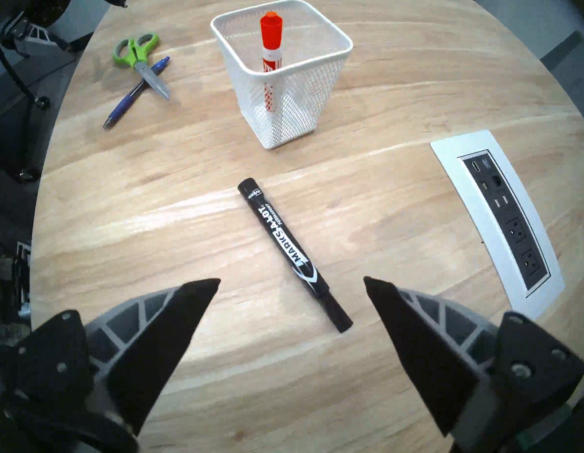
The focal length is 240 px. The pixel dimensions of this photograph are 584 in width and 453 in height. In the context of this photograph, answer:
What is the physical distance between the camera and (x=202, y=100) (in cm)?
28.5

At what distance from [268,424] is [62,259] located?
25.6cm

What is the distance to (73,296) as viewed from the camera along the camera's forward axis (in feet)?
0.66

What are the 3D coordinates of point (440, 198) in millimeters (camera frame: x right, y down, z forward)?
(169, -32, 260)

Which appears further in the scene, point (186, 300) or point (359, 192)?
point (359, 192)

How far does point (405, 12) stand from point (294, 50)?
373 millimetres

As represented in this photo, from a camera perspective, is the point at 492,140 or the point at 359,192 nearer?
the point at 359,192

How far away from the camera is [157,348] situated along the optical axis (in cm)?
7.3

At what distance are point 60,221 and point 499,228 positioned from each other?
50.3 centimetres

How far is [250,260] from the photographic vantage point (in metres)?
0.23

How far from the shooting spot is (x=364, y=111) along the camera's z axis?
0.29 m

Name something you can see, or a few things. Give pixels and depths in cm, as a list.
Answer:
- black marker [288,249]: 21.3 cm

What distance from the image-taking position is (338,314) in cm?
20.2

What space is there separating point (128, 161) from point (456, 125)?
1.379 ft

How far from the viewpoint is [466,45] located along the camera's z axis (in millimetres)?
379

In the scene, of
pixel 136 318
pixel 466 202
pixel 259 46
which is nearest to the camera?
pixel 136 318

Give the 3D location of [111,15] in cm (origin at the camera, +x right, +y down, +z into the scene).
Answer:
(-37.5, -43.3, 36.3)

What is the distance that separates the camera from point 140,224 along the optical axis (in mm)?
230
